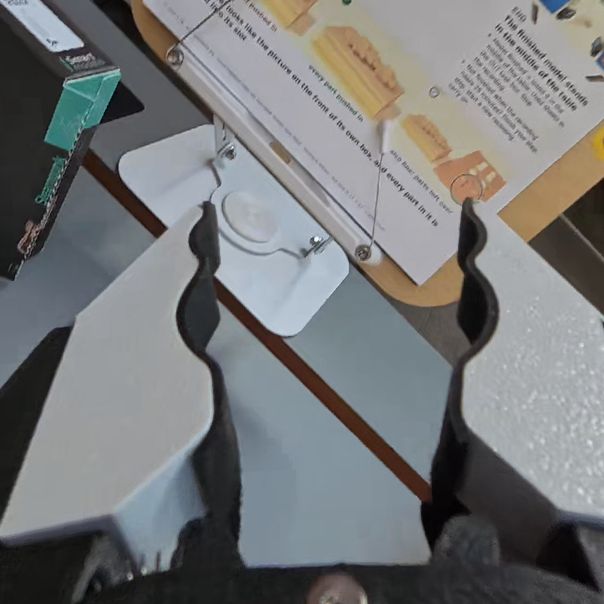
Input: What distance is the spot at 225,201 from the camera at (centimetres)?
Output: It's about 50.2 centimetres away.
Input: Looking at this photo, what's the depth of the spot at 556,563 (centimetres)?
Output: The depth is 6.5 centimetres.
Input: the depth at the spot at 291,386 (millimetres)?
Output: Roughly 451 millimetres from the viewpoint.
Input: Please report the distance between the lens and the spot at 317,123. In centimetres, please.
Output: Roughly 35.7 centimetres from the viewpoint.
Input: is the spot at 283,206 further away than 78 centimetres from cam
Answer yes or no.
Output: No
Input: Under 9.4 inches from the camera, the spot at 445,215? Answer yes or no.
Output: No
